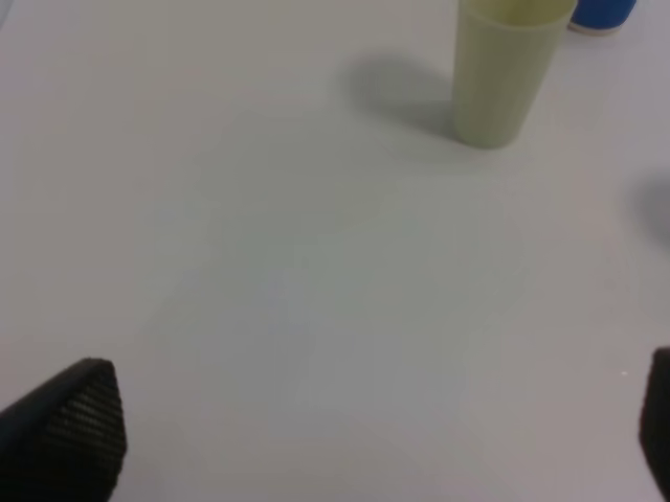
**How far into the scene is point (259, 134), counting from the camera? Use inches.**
18.3 in

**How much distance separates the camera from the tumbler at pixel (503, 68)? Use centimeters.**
37.9 cm

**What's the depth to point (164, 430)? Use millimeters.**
328 mm

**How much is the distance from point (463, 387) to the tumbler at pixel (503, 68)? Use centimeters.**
18.8 cm

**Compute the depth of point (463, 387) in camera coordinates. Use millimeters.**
345 mm

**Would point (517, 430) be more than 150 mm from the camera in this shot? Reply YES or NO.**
YES

